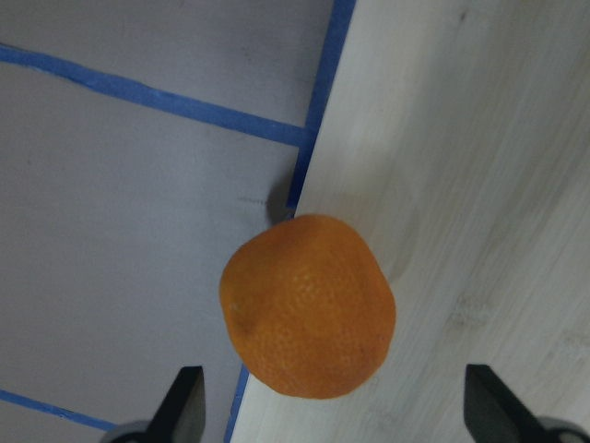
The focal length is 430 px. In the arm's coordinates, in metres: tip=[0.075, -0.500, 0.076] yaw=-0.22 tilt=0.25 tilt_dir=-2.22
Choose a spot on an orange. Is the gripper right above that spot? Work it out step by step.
Orange: at (308, 304)
Where the gripper would land: (330, 376)
Offset right in the picture: about -0.008 m
Offset up in the picture: about 0.029 m
Picture right, in the arm's axes = (cos(yaw), sin(yaw)) = (cos(-0.22), sin(-0.22)) = (0.976, -0.218)
Picture up, in the arm's axes = (-sin(yaw), cos(yaw)) = (0.218, 0.976)
Move = offset right * picture right + offset up * picture up = -0.008 * (0.976, -0.218) + 0.029 * (0.218, 0.976) = (-0.001, 0.030) m
New position = tip + move = (0.075, -0.500) + (-0.001, 0.030) = (0.074, -0.470) m
Distance to move = sqrt((-0.001)^2 + 0.030^2) = 0.030 m
Lined up (within 0.02 m)? 0.030 >= 0.02, so no
